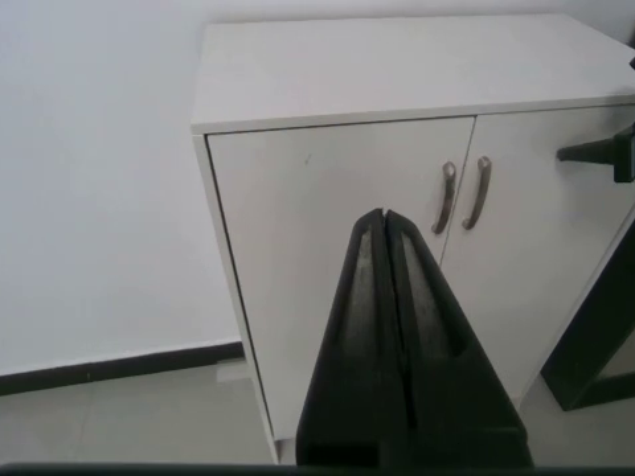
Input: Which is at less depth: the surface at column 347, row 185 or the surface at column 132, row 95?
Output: the surface at column 347, row 185
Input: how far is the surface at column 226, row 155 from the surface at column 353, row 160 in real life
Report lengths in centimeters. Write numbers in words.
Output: twelve centimetres
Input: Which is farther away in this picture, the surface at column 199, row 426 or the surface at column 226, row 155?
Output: the surface at column 199, row 426
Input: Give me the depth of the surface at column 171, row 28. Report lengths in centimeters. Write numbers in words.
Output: sixty centimetres
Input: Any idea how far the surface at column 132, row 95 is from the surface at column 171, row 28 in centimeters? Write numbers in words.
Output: eleven centimetres
